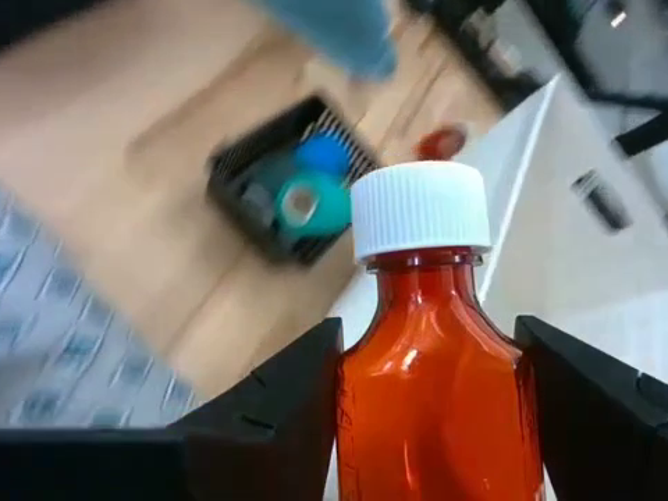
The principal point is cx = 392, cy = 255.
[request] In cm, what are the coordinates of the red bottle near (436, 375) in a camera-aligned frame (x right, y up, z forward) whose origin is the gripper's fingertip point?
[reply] -0.2, -0.3, -2.8
